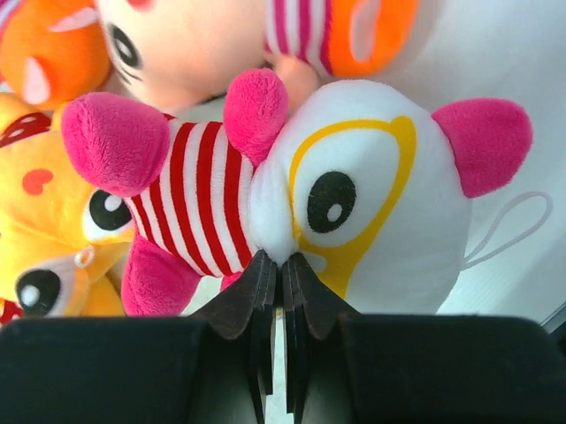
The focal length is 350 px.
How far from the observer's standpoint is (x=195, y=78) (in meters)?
0.175

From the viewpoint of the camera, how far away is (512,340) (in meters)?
0.032

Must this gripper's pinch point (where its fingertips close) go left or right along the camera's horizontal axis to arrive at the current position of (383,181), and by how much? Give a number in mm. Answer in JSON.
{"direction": "right", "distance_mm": 40}

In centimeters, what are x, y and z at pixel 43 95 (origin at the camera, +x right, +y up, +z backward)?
(-15.6, 7.6, -22.7)

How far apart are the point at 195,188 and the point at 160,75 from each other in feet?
0.240

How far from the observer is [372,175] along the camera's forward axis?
12.6cm

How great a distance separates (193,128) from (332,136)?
6.0 centimetres

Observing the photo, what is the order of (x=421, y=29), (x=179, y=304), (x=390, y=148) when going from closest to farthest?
(x=390, y=148) < (x=179, y=304) < (x=421, y=29)

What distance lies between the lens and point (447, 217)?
13.6 centimetres

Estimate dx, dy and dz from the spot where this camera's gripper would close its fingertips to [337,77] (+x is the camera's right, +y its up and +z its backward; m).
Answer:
(0.032, 0.087, -0.029)

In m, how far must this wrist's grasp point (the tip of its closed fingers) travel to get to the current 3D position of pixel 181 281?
0.046

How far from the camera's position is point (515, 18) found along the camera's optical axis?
0.191 meters

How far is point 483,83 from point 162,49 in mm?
180

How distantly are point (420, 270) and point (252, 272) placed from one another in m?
0.077

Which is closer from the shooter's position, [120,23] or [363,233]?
[363,233]

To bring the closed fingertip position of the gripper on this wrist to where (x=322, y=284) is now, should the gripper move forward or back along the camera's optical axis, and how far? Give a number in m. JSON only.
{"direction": "back", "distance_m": 0.049}

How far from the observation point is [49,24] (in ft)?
0.702

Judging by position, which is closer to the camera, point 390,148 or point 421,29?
point 390,148

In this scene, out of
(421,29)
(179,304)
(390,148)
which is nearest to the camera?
(390,148)

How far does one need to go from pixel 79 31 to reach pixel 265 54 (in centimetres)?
13.8

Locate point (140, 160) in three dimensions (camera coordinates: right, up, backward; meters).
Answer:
(-0.055, 0.020, -0.135)

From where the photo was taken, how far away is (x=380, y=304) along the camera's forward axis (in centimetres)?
15.3

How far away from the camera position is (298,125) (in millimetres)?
130

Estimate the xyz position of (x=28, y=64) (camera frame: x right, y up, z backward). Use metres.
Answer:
(-0.159, 0.093, -0.217)

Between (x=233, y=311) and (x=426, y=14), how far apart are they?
209mm

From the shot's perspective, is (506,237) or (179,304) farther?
(506,237)

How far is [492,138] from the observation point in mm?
121
